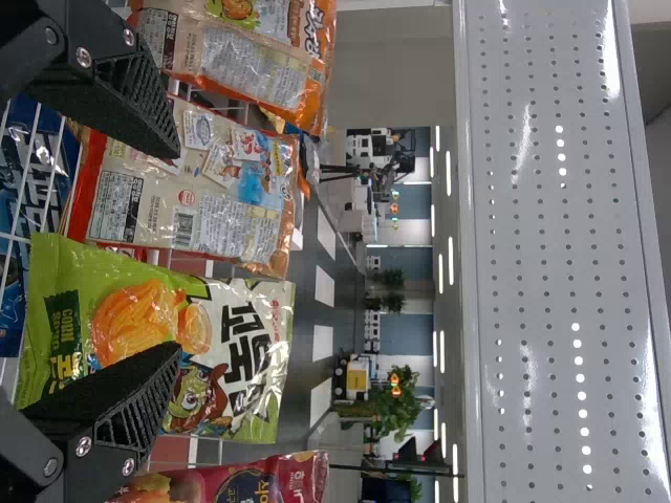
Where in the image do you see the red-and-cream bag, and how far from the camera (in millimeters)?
(189, 194), 387 millimeters

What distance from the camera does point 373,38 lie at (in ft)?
6.084

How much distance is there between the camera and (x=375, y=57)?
1960 millimetres

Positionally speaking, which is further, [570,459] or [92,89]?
[570,459]

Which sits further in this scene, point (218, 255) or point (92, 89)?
point (218, 255)

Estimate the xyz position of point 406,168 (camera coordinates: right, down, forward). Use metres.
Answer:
(0.377, -0.463, 2.360)

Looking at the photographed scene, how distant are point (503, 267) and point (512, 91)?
0.641 feet

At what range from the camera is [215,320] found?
366 mm

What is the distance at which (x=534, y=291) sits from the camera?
40.6cm

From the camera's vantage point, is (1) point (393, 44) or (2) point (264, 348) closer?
(2) point (264, 348)

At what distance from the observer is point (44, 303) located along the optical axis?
0.984ft

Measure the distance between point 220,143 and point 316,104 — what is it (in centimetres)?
13.4

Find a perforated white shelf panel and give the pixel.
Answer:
[556, 252]

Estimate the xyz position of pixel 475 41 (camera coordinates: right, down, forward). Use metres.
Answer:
(0.154, -0.237, 0.466)

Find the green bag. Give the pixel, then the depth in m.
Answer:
(147, 335), 0.327 m

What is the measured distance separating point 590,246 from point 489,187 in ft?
0.375

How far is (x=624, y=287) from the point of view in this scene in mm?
394

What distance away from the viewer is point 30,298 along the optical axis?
302 millimetres

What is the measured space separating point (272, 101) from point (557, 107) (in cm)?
30.9

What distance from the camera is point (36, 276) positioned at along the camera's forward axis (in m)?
0.300
